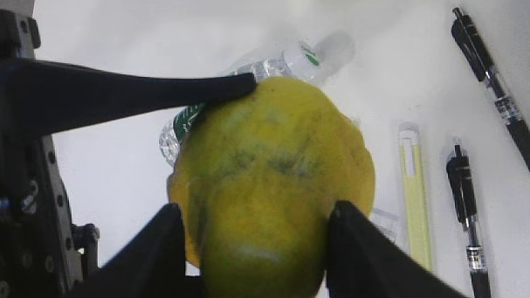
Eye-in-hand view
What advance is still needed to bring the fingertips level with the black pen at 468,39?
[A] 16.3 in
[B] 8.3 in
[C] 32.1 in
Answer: B
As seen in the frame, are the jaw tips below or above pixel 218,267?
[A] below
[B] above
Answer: B
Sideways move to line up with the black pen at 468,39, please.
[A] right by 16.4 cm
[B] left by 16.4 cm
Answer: A
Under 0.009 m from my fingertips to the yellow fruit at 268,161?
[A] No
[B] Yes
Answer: A
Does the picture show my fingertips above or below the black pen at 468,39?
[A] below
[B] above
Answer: A
